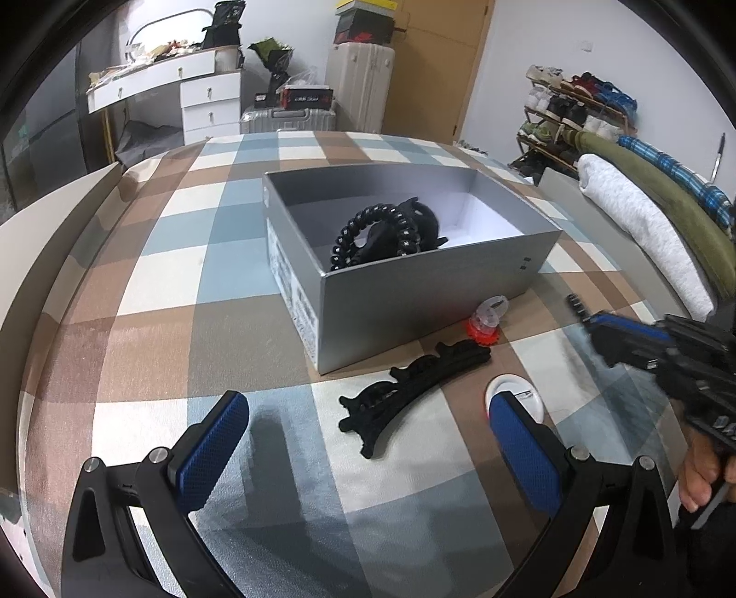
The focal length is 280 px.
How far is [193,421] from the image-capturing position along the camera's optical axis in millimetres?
106

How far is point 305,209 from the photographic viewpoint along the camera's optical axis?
17.4cm

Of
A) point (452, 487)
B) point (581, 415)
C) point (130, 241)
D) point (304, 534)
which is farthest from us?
point (130, 241)

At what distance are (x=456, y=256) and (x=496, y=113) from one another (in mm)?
2266

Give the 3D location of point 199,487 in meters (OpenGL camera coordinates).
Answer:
(-0.049, -0.051, -0.060)

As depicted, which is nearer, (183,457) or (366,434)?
(183,457)

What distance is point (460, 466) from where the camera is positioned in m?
0.114

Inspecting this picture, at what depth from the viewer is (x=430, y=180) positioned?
0.197 m

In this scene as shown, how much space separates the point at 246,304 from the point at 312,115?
133.7 cm

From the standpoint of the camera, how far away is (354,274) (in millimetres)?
96

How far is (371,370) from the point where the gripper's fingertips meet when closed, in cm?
1.3

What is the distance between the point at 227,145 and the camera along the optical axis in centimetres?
35.6

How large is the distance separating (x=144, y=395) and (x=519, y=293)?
25.9 cm

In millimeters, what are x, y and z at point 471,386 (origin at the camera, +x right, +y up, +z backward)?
(56, -40, -144)

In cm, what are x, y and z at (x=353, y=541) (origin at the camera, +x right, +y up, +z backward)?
(-0.6, -9.1, -8.6)

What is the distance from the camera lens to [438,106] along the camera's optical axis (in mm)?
1776

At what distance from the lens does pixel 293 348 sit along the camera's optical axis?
14.3cm

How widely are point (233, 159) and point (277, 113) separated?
1.056 m

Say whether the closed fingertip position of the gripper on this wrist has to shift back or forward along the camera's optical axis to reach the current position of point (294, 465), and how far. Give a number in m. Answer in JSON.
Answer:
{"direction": "back", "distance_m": 0.026}

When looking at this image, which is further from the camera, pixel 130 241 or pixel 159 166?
pixel 159 166

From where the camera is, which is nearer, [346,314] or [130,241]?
[346,314]

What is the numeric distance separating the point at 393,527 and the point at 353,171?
0.649ft

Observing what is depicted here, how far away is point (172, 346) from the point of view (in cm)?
12.8

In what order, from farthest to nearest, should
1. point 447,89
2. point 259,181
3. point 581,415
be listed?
1. point 447,89
2. point 259,181
3. point 581,415

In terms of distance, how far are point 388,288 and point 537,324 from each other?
143 millimetres

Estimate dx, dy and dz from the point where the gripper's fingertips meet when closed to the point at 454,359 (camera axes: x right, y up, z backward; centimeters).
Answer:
(4.6, 1.1, -1.2)

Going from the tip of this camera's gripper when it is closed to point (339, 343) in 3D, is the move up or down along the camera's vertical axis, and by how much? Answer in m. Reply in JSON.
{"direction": "up", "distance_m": 0.022}
